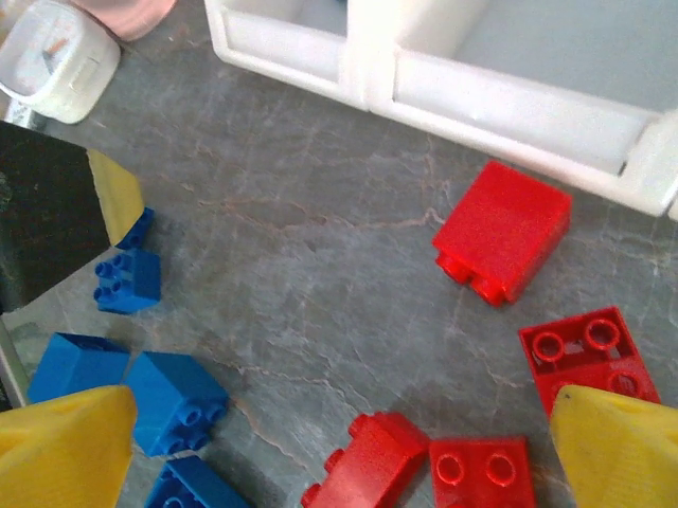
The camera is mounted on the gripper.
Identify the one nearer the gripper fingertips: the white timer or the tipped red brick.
The tipped red brick.
